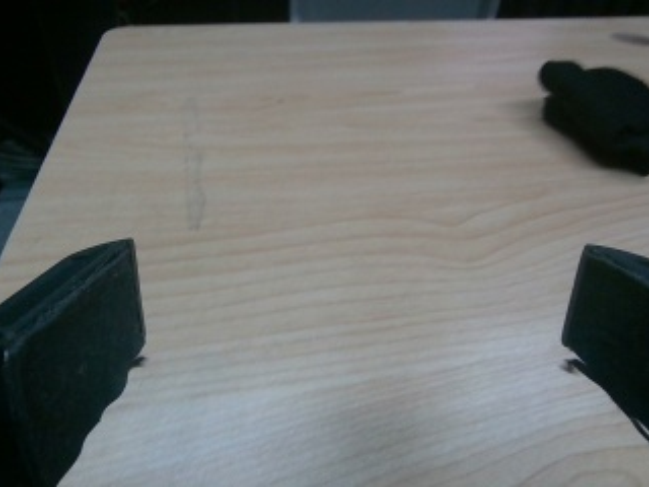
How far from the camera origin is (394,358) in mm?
154

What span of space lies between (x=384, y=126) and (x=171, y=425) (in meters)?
0.224

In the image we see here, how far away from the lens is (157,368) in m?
0.145

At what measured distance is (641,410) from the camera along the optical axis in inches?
2.98

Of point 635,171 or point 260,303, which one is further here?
point 635,171

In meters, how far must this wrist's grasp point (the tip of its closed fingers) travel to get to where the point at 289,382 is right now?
0.052

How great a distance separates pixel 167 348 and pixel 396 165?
0.162 meters

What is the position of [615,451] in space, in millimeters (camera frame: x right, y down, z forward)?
(86, 62, 132)

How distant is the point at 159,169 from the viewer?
238 mm

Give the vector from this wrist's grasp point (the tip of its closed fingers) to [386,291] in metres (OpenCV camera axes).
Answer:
(0.018, 0.012, 0.064)

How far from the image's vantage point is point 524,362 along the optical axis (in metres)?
0.155

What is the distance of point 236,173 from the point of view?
9.40 inches

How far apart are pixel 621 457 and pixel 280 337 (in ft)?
0.362

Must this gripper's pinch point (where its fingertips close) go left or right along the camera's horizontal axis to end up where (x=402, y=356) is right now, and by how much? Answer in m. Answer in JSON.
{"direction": "right", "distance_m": 0.021}

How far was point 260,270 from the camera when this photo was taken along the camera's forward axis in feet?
0.598

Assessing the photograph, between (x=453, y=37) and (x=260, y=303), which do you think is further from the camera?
(x=453, y=37)

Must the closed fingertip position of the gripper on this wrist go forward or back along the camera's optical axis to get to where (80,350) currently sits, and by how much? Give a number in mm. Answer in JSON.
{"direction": "back", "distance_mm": 46}

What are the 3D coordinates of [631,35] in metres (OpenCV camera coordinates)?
(0.346, -0.234, 0.502)

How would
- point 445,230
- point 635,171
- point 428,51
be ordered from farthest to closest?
1. point 428,51
2. point 635,171
3. point 445,230

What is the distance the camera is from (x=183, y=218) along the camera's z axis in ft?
0.678

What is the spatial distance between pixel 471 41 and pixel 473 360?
0.400 meters

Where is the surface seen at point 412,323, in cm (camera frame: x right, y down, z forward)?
(3.3, 3.0, 16.6)

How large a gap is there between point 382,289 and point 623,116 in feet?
0.642

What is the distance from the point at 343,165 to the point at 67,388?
20.3 centimetres

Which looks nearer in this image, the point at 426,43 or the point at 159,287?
the point at 159,287

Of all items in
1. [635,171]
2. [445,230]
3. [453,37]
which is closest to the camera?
[445,230]

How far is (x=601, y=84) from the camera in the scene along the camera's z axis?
0.285 m
